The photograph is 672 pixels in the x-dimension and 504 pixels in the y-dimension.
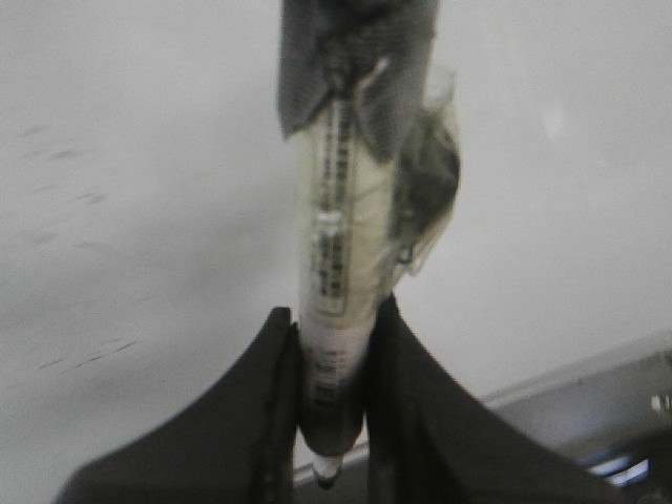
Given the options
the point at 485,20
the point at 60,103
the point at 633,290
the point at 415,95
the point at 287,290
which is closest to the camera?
the point at 415,95

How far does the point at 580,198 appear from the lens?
235mm

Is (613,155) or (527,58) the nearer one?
(527,58)

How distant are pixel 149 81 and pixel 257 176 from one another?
0.046 metres

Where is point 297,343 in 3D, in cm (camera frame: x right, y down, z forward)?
(-0.8, 2.4, 10.6)

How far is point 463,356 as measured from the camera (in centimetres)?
29.0

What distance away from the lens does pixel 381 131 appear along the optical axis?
73 mm

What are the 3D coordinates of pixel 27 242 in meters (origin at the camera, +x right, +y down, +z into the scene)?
(-0.101, 0.004, 0.170)

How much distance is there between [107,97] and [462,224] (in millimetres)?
148

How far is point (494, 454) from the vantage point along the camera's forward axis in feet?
0.213

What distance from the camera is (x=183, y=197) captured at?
0.176 meters

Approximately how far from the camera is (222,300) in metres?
0.211

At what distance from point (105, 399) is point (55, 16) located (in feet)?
0.533

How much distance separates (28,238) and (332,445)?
0.403ft

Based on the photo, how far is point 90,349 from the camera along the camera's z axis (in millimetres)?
207

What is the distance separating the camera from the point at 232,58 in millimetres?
152

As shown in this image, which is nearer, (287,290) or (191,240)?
(191,240)

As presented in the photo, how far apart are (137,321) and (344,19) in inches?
6.85

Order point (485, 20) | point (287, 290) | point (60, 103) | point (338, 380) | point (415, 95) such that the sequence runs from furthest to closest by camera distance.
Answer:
point (287, 290) → point (485, 20) → point (60, 103) → point (338, 380) → point (415, 95)

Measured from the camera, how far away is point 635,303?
29.7 cm

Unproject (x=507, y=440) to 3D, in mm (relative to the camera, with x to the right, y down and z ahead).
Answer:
(23, 28, 69)

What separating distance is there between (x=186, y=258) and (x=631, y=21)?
181 millimetres

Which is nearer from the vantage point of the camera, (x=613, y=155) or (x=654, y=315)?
(x=613, y=155)
